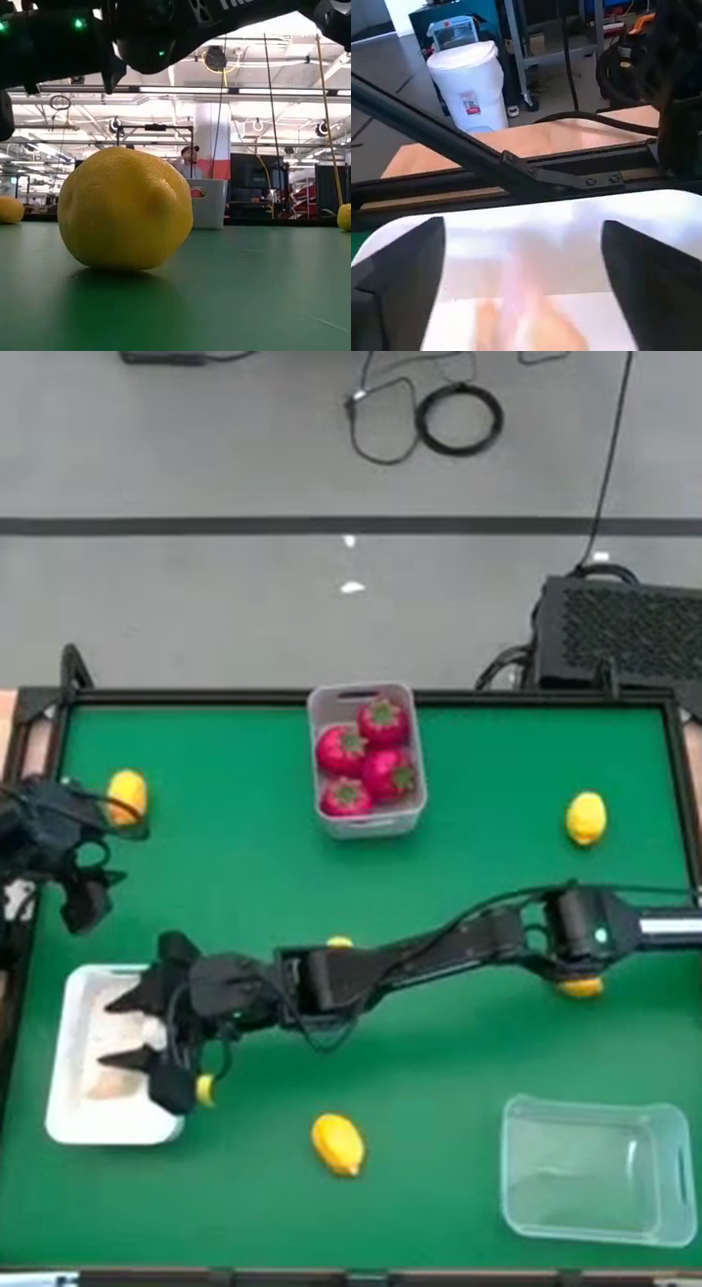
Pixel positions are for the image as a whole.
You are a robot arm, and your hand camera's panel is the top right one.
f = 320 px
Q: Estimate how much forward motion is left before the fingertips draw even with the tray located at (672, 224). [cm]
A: 4.5 cm.
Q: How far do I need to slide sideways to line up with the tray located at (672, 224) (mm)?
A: Right by 77 mm.
